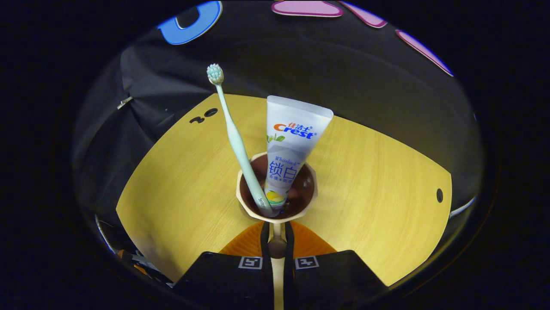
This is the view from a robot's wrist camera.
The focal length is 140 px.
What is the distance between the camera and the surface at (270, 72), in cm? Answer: 34.4 centimetres
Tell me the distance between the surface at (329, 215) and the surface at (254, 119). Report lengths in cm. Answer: 39.1 centimetres
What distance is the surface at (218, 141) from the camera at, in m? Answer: 0.395 metres
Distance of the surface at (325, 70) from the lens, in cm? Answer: 25.8 centimetres
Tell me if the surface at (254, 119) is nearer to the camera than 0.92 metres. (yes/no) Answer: Yes
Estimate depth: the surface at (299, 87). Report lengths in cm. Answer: 36.4 centimetres
